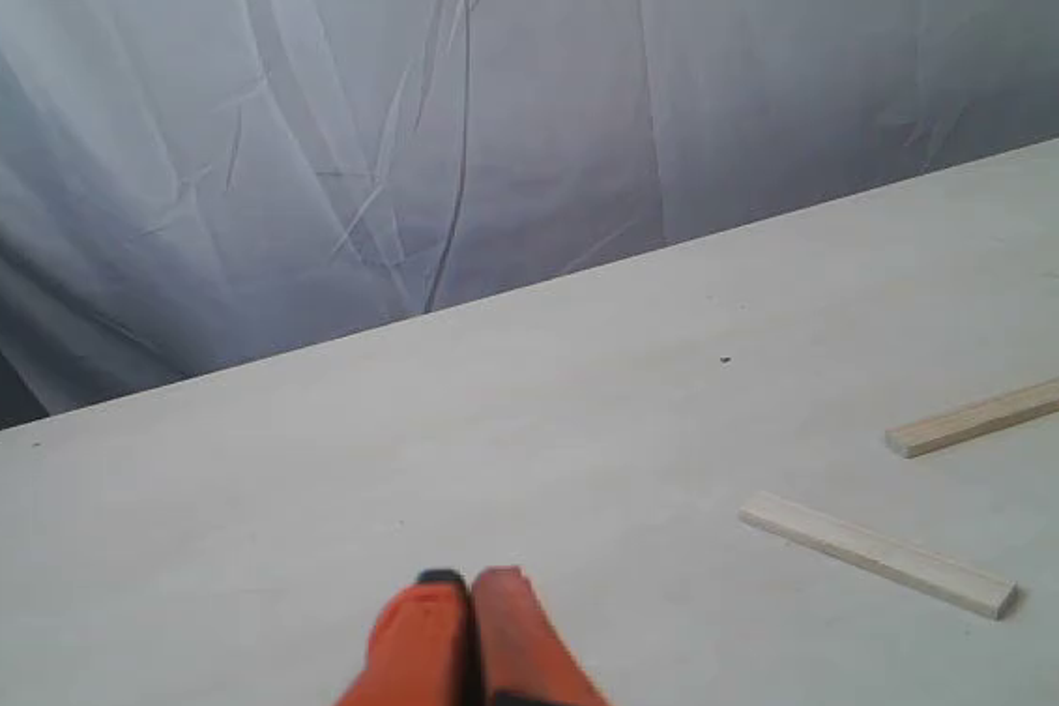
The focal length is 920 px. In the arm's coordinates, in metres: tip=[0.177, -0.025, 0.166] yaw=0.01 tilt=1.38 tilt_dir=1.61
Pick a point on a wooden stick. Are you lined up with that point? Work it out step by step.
Wooden stick: pixel (908, 566)
Spot straight below the gripper: below the picture
Error right in the picture ≈ 0.146 m
Error up in the picture ≈ 0.194 m
Picture right, in the arm's axes = (cos(yaw), sin(yaw)) = (cos(0.01), sin(0.01)) = (1.000, 0.010)
Picture up, in the arm's axes = (-sin(yaw), cos(yaw)) = (-0.010, 1.000)
Move = error right × picture right + error up × picture up = 0.146 × (1.000, 0.010) + 0.194 × (-0.010, 1.000) = (0.144, 0.195) m
Target = tip + move = (0.177, -0.025) + (0.144, 0.195) = (0.321, 0.170) m
Length of the move = √(0.144² + 0.195²) = 0.242 m
Lined up (within 0.02 m)? 0.242 ≥ 0.02, so no
